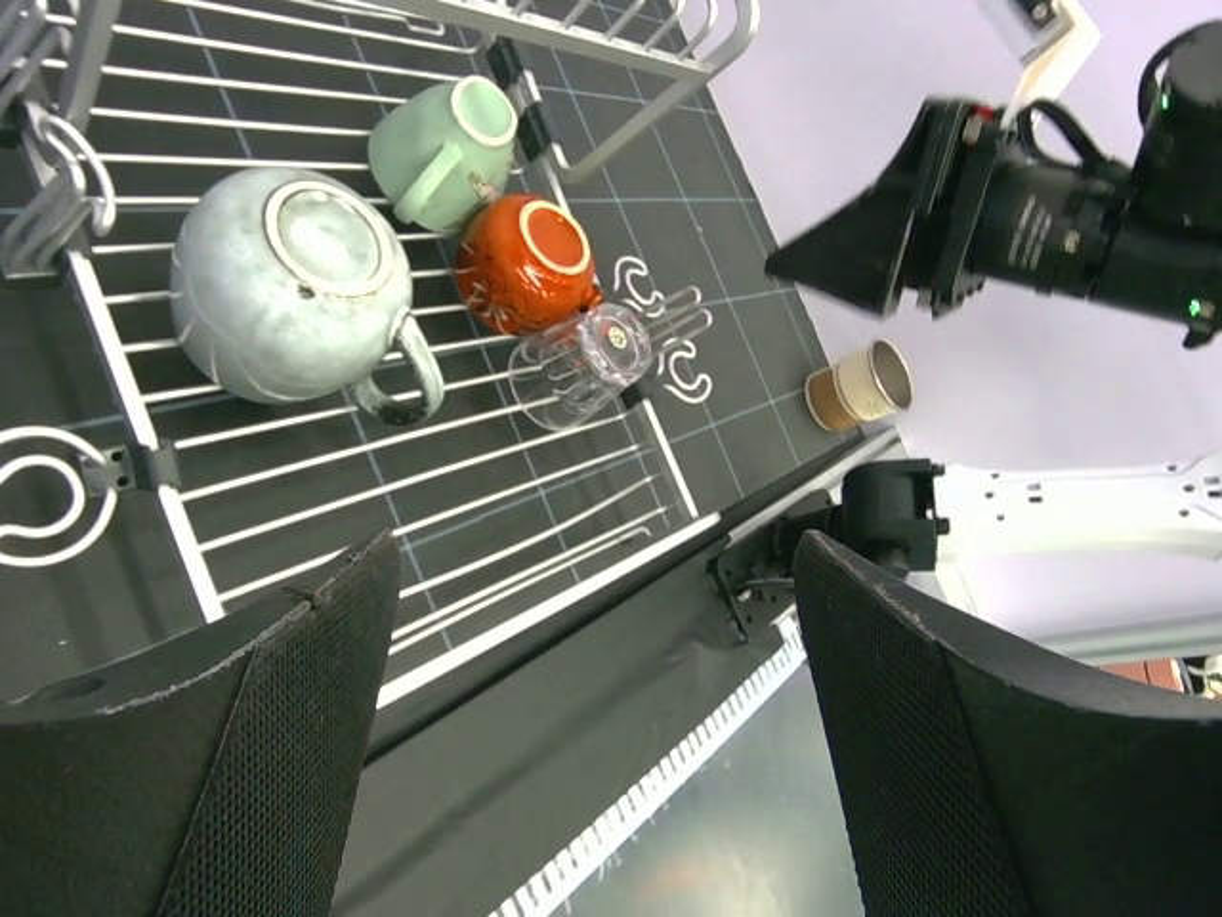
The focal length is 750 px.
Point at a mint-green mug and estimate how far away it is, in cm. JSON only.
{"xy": [443, 148], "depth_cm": 41.5}
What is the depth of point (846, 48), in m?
0.767
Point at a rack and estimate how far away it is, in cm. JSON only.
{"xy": [146, 100], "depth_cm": 40.4}
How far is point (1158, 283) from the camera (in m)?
0.314
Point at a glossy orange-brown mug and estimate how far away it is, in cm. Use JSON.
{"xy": [524, 266], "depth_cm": 42.3}
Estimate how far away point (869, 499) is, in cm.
55.4
